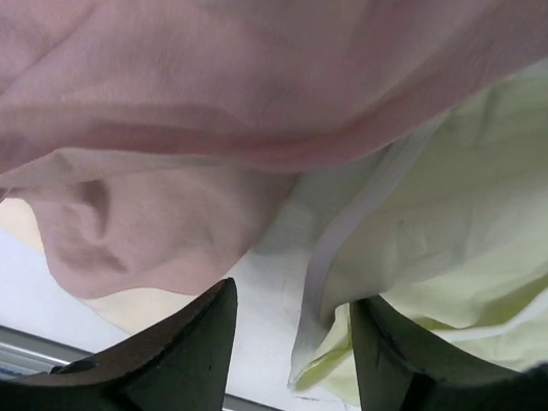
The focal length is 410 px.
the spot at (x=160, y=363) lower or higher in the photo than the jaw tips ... lower
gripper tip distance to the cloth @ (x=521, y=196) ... 8 cm
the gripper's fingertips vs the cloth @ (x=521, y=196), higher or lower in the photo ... lower
